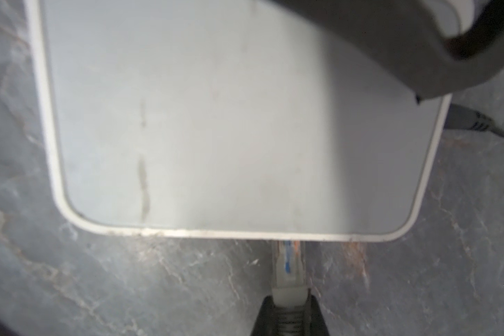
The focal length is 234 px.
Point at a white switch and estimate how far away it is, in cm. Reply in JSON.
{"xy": [220, 119], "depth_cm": 6.0}
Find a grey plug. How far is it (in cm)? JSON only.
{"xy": [287, 263], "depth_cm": 8.2}
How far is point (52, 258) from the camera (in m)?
0.08
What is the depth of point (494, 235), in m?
0.12
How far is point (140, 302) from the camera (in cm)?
9.4
